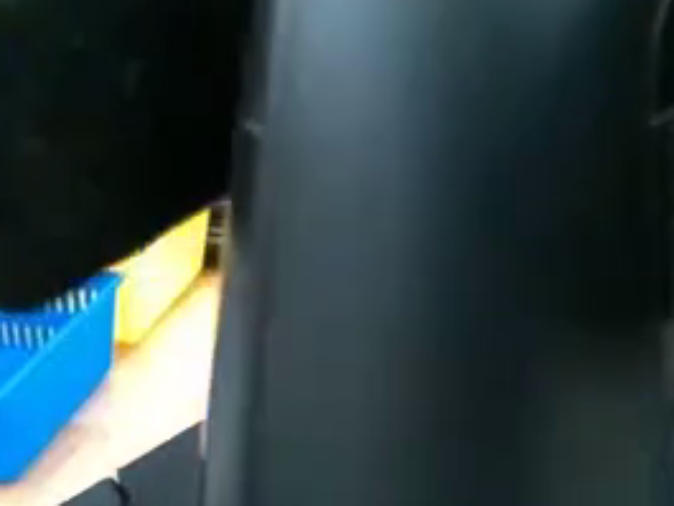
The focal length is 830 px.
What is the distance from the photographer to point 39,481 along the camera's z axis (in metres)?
0.396

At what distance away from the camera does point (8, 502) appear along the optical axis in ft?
1.265

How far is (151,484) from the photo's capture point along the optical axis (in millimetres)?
76

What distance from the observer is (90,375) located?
1.450 ft

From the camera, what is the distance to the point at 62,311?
0.462 meters

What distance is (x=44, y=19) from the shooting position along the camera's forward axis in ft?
0.150
